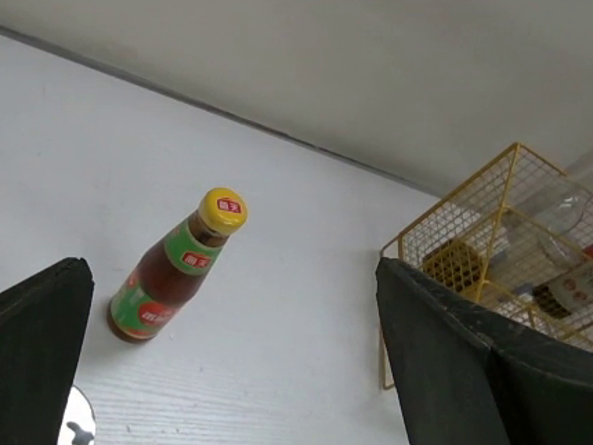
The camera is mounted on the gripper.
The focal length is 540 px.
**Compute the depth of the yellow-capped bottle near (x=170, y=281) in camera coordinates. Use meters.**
0.409 m

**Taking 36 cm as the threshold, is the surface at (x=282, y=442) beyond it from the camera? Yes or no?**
Yes

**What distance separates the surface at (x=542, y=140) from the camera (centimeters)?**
92.0 cm

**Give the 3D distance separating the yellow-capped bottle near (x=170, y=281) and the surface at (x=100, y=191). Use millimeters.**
192 mm

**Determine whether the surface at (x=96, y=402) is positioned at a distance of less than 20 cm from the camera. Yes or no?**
No

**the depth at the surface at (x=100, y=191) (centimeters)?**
54.8 cm

